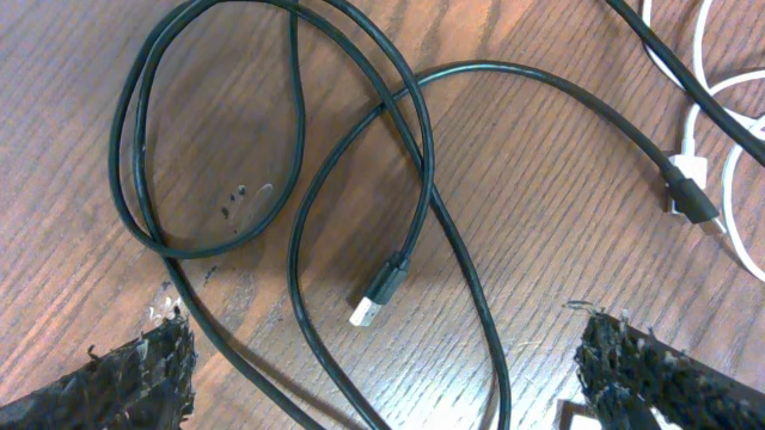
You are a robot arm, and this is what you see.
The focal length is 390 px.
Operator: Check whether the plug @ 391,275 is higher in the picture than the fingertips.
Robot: Yes.
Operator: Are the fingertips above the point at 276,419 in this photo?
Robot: Yes.
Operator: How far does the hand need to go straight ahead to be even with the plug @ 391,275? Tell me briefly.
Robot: Approximately 2.5 inches.
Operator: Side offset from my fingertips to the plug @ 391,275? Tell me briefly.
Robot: 0.2 inches right, more or less.
